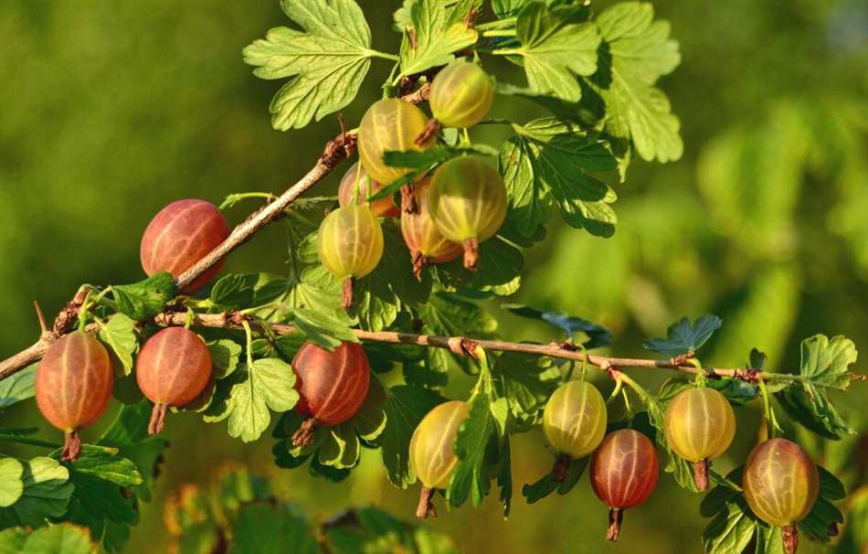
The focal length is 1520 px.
<question>I'm about to grab the green leaf @ x=557, y=176. How wide is it?</question>
<answer>~3.2 cm</answer>
<question>Sanity check: how long is the ripening gooseberry @ x=74, y=387 really?</question>
<answer>~2.8 cm</answer>
<question>Measure the width of the ripening gooseberry @ x=74, y=387 from the image.</question>
<answer>~1.6 cm</answer>
<question>How far does the ripening gooseberry @ x=74, y=387 lie from the point of view of this shot?</question>
<answer>~33.2 cm</answer>
